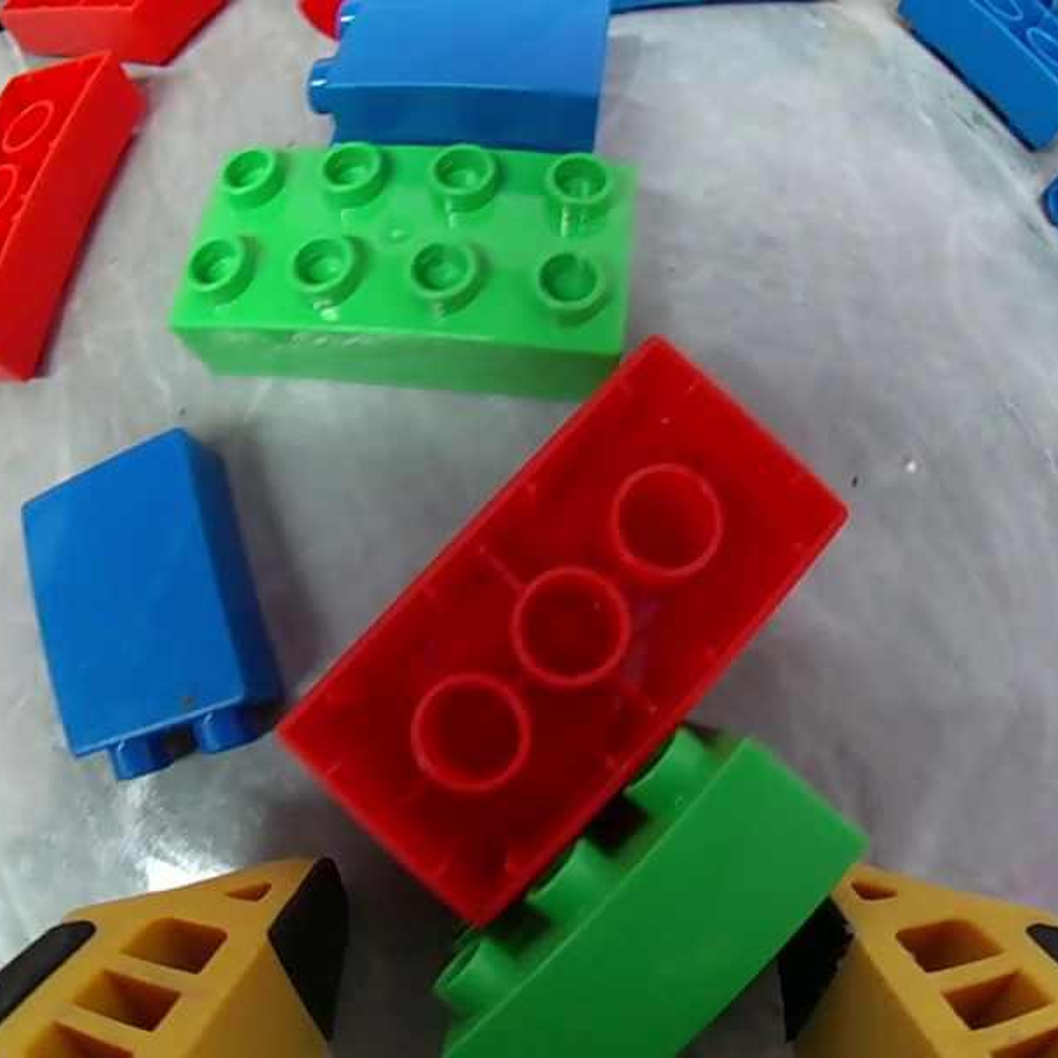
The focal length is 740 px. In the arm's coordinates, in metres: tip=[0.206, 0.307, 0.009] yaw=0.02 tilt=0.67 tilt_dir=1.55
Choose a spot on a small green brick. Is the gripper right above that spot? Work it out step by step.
Small green brick: pixel (656, 923)
Going straight down, the gripper lands at: (571, 899)
Offset right in the picture ≈ 0.007 m
Offset up in the picture ≈ 0.006 m, after correcting for the viewing angle (in raw pixels, the point is below the landing spot)
Picture right, in the arm's axes = (cos(yaw), sin(yaw)) = (cos(0.02), sin(0.02)) = (1.000, 0.020)
Picture up, in the arm's axes = (-sin(yaw), cos(yaw)) = (-0.020, 1.000)
Move = offset right × picture right + offset up × picture up = 0.007 × (1.000, 0.020) + 0.006 × (-0.020, 1.000) = (0.007, 0.006) m
Target = tip + move = (0.206, 0.307) + (0.007, 0.006) = (0.213, 0.313) m
Length of the move = √(0.007² + 0.006²) = 0.009 m
Lined up (within 0.02 m)? 0.009 < 0.02, so yes
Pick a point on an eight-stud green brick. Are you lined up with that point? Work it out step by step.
Eight-stud green brick: pixel (397, 261)
Going straight down, the gripper lands at: (571, 899)
Offset right in the picture ≈ -0.022 m
Offset up in the picture ≈ 0.082 m
Picture right, in the arm's axes = (cos(yaw), sin(yaw)) = (cos(0.02), sin(0.02)) = (1.000, 0.020)
Picture up, in the arm's axes = (-sin(yaw), cos(yaw)) = (-0.020, 1.000)
Move = offset right × picture right + offset up × picture up = -0.022 × (1.000, 0.020) + 0.082 × (-0.020, 1.000) = (-0.024, 0.082) m
Target = tip + move = (0.206, 0.307) + (-0.024, 0.082) = (0.182, 0.389) m
Length of the move = √((-0.024)² + 0.082²) = 0.085 m
Lined up (within 0.02 m)? 0.085 ≥ 0.02, so no
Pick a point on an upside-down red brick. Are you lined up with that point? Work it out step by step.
Upside-down red brick: pixel (573, 629)
Going straight down, the gripper lands at: (571, 899)
Offset right in the picture ≈ 0.000 m
Offset up in the picture ≈ 0.036 m
Picture right, in the arm's axes = (cos(yaw), sin(yaw)) = (cos(0.02), sin(0.02)) = (1.000, 0.020)
Picture up, in the arm's axes = (-sin(yaw), cos(yaw)) = (-0.020, 1.000)
Move = offset right × picture right + offset up × picture up = 0.000 × (1.000, 0.020) + 0.036 × (-0.020, 1.000) = (-0.001, 0.036) m
Target = tip + move = (0.206, 0.307) + (-0.001, 0.036) = (0.205, 0.343) m
Length of the move = √((-0.001)² + 0.036²) = 0.036 m
Lined up (within 0.02 m)? 0.036 ≥ 0.02, so no
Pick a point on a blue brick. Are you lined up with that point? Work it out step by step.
Blue brick: pixel (145, 601)
Going straight down, the gripper lands at: (571, 899)
Offset right in the picture ≈ -0.055 m
Offset up in the picture ≈ 0.039 m
Picture right, in the arm's axes = (cos(yaw), sin(yaw)) = (cos(0.02), sin(0.02)) = (1.000, 0.020)
Picture up, in the arm's axes = (-sin(yaw), cos(yaw)) = (-0.020, 1.000)
Move = offset right × picture right + offset up × picture up = -0.055 × (1.000, 0.020) + 0.039 × (-0.020, 1.000) = (-0.056, 0.038) m
Target = tip + move = (0.206, 0.307) + (-0.056, 0.038) = (0.150, 0.345) m
Length of the move = √((-0.056)² + 0.038²) = 0.068 m
Lined up (within 0.02 m)? 0.068 ≥ 0.02, so no
